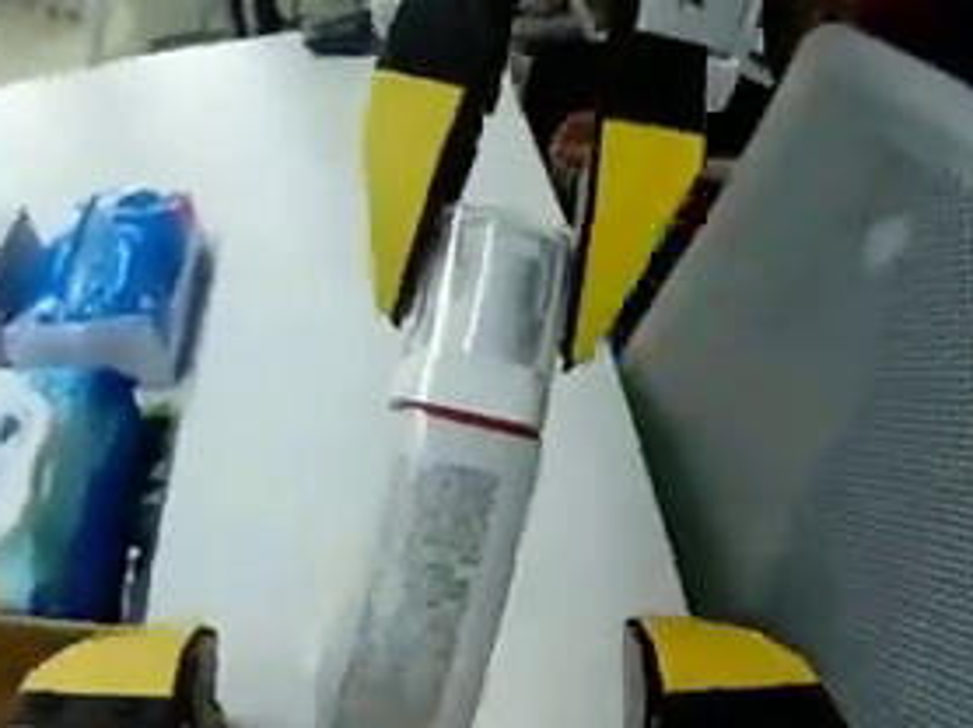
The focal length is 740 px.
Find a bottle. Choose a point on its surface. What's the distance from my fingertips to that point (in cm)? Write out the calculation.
Where the fingertips would meet: pixel (387, 593), depth ≈ 12.4 cm
Bottle: pixel (407, 659), depth ≈ 10.9 cm
Forward = object depth - fingertip depth = 10.9 - 12.4 = -1.5 cm
Right of the fingertips ≈ 0.3 cm
Down from the fingertips ≈ 0.6 cm
Total distance = sqrt(forward^2 + right^2 + down^2) = sqrt((-1.5)^2 + 0.3^2 + 0.6^2) = 1.6 cm
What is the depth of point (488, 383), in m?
0.124
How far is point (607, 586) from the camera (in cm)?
29.4
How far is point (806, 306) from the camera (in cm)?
27.3
